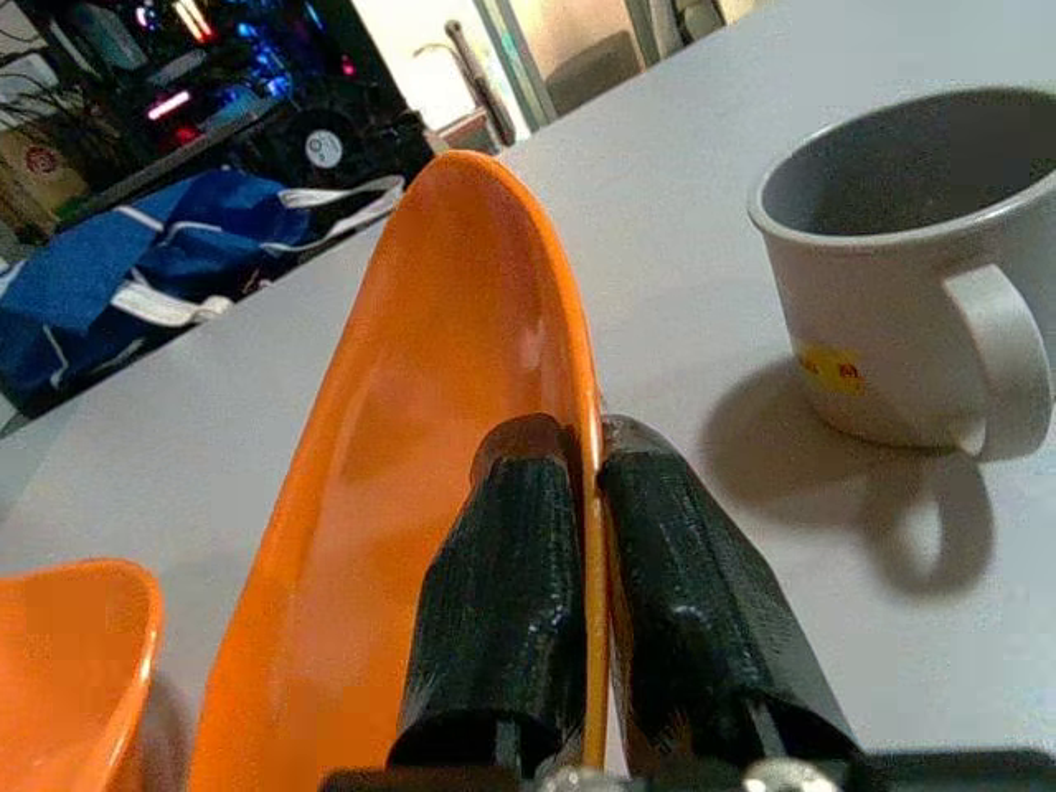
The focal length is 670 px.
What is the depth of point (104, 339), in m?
0.73
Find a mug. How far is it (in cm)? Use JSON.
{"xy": [962, 251], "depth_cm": 15.6}
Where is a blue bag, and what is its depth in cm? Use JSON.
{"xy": [152, 268], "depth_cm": 74.7}
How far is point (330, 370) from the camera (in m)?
0.21
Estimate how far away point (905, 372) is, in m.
0.18
